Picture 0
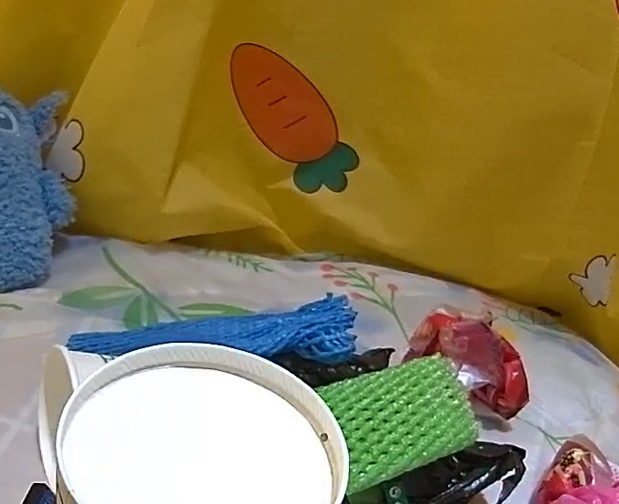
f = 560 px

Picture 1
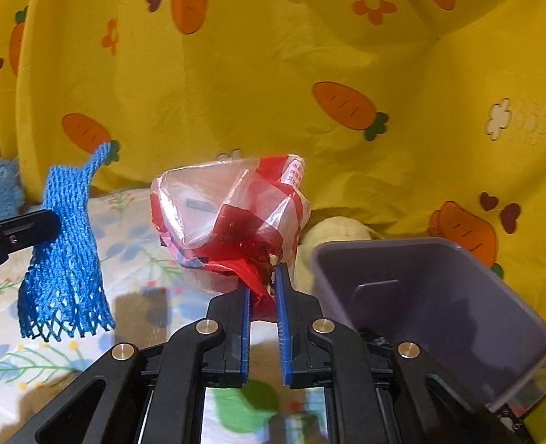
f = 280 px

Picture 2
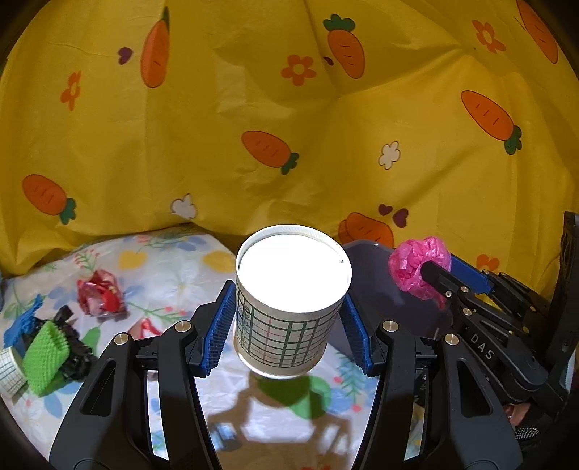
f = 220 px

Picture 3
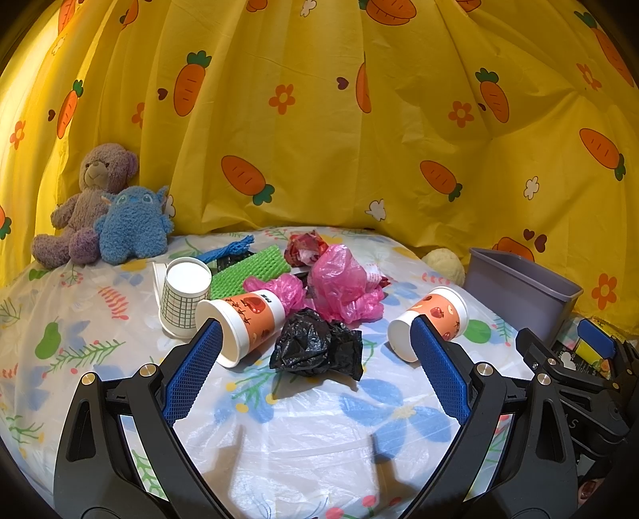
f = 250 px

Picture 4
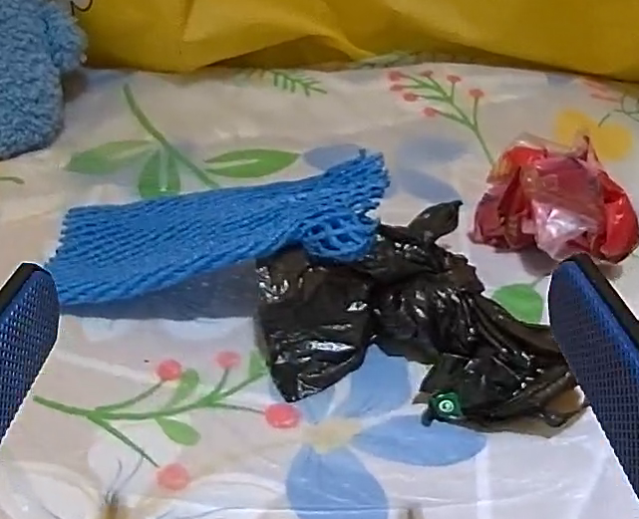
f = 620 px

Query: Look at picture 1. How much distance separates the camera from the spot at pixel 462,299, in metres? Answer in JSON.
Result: {"estimate_m": 0.30}
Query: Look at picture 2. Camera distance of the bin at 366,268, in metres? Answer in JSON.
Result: {"estimate_m": 0.44}
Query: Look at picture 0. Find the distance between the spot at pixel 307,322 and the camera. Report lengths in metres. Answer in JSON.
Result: {"estimate_m": 0.30}
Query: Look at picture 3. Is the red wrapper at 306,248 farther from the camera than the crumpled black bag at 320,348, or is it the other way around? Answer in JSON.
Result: {"estimate": "red wrapper"}
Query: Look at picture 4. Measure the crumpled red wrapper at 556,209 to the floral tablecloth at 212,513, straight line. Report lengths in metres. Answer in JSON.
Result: {"estimate_m": 0.22}
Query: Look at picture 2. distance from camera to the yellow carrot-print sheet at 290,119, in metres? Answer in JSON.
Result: {"estimate_m": 0.50}
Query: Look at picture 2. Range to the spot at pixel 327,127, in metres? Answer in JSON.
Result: {"estimate_m": 0.55}
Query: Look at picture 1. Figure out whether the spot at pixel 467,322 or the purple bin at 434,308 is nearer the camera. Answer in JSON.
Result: {"estimate": "spot at pixel 467,322"}
